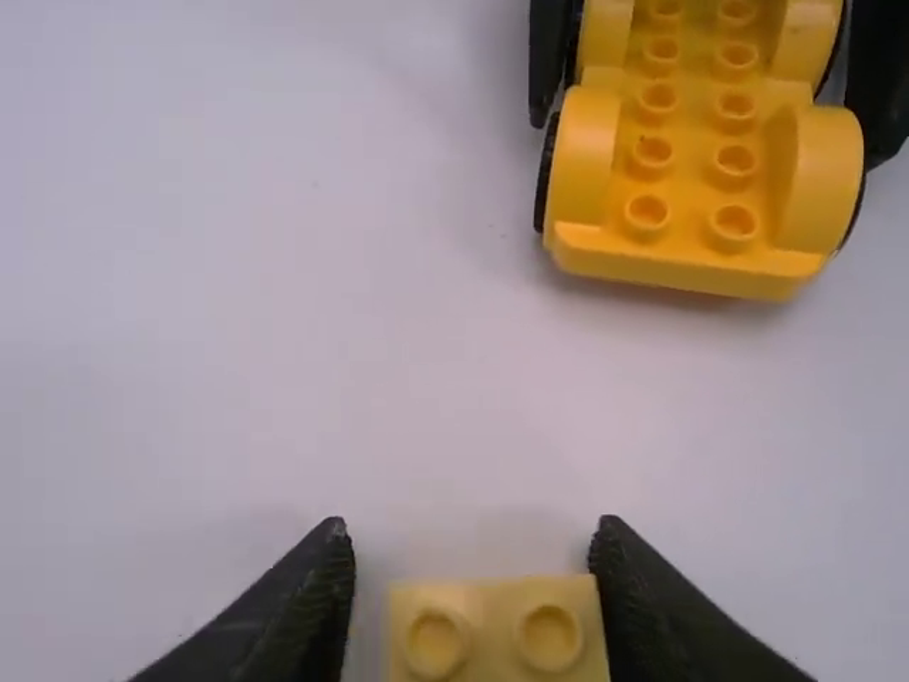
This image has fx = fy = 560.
[INFO] the brick left/right from fingers: right: 4 mm
